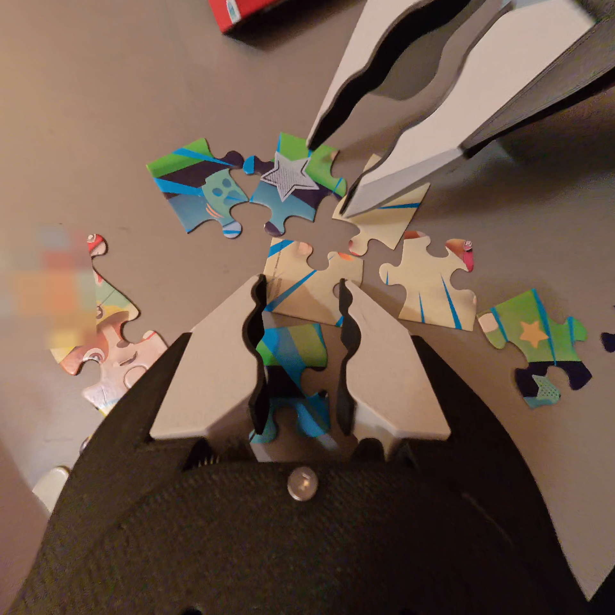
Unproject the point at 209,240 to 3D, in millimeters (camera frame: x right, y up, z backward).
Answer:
(-61, 42, -161)

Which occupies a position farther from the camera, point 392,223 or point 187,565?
point 392,223

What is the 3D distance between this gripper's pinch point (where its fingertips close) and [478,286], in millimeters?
106

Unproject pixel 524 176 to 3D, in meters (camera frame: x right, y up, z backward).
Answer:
(0.150, 0.090, -0.178)

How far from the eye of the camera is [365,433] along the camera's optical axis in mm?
72

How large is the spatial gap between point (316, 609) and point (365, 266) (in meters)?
0.146

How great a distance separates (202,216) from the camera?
163 mm

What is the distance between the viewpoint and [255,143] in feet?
0.580

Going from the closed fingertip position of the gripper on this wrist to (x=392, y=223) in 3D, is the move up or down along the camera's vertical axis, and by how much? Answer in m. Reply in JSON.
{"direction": "up", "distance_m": 0.040}

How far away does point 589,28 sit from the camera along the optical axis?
7.6cm

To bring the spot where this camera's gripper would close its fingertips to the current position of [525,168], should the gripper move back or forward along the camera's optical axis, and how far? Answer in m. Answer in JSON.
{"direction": "forward", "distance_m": 0.027}

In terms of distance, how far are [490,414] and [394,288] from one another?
9.9 cm

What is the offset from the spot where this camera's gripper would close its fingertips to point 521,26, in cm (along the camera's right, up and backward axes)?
(7.0, 7.7, 6.9)

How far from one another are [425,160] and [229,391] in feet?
0.389

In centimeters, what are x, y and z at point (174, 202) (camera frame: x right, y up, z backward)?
(-8.5, 6.7, -16.5)

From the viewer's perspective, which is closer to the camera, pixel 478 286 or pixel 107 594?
pixel 107 594

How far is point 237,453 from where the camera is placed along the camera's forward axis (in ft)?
0.197

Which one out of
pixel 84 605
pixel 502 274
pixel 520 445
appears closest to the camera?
pixel 84 605

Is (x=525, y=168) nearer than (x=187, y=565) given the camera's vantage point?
No

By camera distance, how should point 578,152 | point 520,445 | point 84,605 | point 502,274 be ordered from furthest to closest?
1. point 578,152
2. point 502,274
3. point 520,445
4. point 84,605

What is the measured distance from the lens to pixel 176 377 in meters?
0.076

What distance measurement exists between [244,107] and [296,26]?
0.088m

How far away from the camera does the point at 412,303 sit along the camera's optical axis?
0.156 m

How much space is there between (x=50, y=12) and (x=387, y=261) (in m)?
0.313

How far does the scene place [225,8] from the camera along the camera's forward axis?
0.175 m

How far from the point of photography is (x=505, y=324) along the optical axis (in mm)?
154

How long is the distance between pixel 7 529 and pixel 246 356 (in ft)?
0.515
